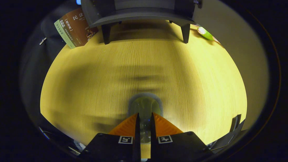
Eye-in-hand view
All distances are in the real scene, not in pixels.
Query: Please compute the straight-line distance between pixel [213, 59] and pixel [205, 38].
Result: 7.4 inches
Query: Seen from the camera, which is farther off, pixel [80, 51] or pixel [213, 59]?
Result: Pixel [80, 51]
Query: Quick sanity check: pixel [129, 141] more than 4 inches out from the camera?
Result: No
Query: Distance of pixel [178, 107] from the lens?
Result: 7.0 inches
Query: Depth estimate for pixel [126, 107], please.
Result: 7.3 inches
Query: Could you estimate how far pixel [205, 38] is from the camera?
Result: 12.2 inches
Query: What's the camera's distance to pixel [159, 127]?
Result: 3.9 inches
